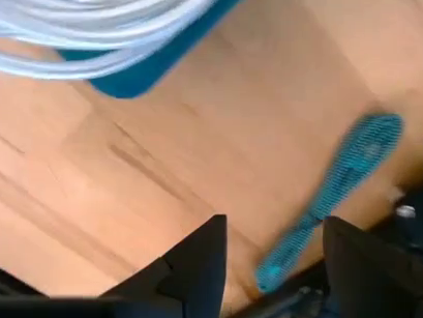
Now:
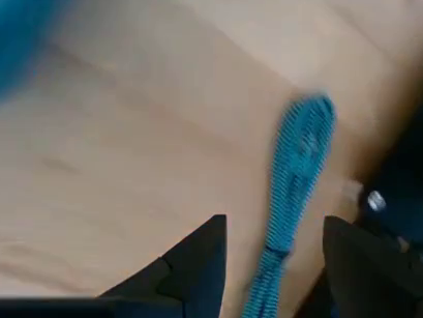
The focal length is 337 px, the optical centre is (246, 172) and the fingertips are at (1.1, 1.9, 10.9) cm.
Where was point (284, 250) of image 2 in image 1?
[321, 218]
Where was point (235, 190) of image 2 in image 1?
[299, 163]
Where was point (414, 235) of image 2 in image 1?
out of view
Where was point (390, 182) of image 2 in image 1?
out of view
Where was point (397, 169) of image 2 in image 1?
out of view
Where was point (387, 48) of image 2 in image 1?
out of view
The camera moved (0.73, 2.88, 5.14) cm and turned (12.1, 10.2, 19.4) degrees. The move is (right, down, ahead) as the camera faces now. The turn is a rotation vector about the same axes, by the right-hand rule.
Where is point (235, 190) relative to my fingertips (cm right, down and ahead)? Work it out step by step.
Match in image 1: (299, 163)
Lens distortion: small
Corrected for the turn = (299, 163) rotated by (-12.1, -10.2, -19.4) degrees = (246, 226)
Shift in y = 226 - 190 = 36 px
Pixels from centre = 226 - 172 = 54 px
Depth = (focal length * move down - pixels from centre * move ahead) / shift = (337 * 2.88 - 54 * 5.14) / 36 = (970.56 - 277.56) / 36 = 693 / 36 = 19.2 cm
Right of the camera = (x - centre x) * depth / focal length = (235 - 246) * 19.2 / 337 = -0.6 cm
Down from the camera = (y - centre y) * depth / focal length = (190 - 172) * 19.2 / 337 = 1.0 cm
From the fingertips = (right, down, depth) - fingertips = (-0.6, 1.0, 19.2) - (1.1, 1.9, 10.9) = (-1.7, -0.9, 8.3) cm
Would the fingertips close on that exact spot? no
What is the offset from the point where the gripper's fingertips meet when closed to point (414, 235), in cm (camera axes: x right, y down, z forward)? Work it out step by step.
Match in image 1: out of view, so can't triangulate
Estimated depth: about 20.3 cm
Right of the camera = (x - centre x) * depth / focal length = (414 - 246) * 20.3 / 337 = 10.1 cm
Down from the camera = (y - centre y) * depth / focal length = (235 - 172) * 20.3 / 337 = 3.8 cm
From the fingertips = (right, down, depth) - fingertips = (10.1, 3.8, 20.3) - (1.1, 1.9, 10.9) = (9.0, 1.9, 9.4) cm
Would the fingertips close on that exact spot? no
